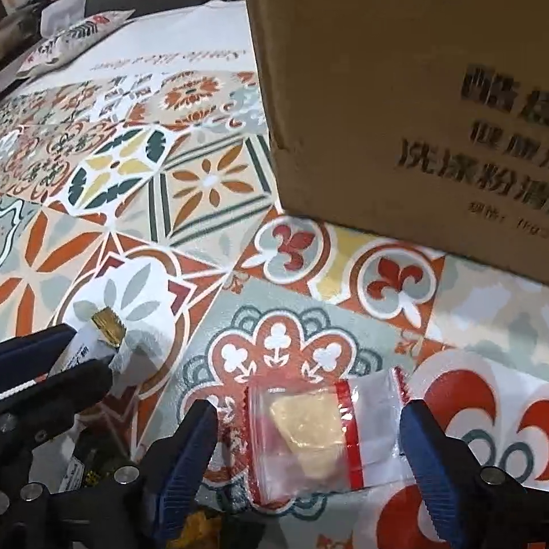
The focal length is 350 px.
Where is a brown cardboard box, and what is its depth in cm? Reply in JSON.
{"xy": [517, 96], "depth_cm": 7.5}
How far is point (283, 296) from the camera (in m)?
0.157
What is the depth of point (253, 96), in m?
0.239
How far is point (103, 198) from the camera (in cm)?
20.0
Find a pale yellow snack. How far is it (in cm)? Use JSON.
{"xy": [308, 421], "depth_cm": 12.5}
